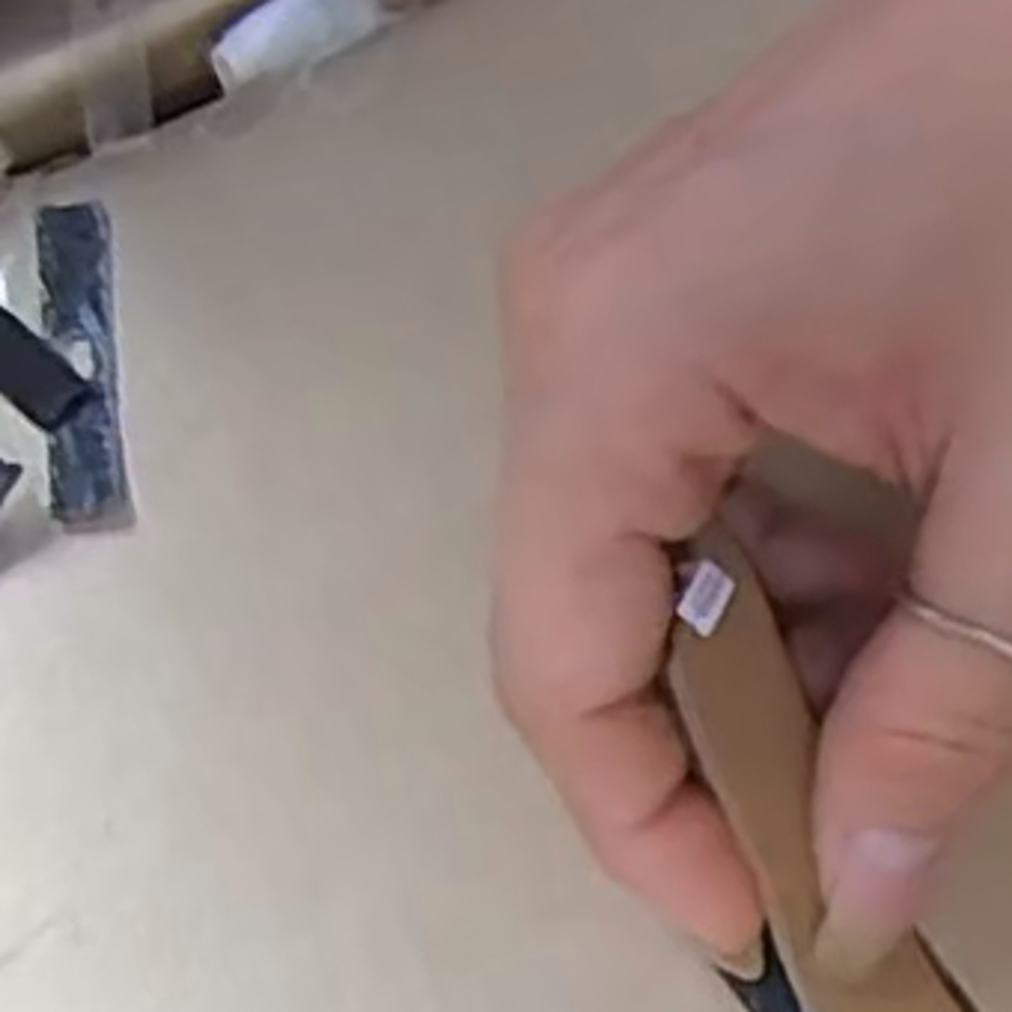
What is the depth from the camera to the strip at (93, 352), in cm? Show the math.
Edge pixels: (69, 202), (93, 532)
Real span parallel to the image plane ~ 4.8 cm
Span in pixels = sqrt((93 - 69)**2 + (532 - 202)**2) = 331 px
Focal length ~ 1830 px
Depth = focal length * real span / span in pixels = 1830 * 4.8 / 331 = 26.5 cm
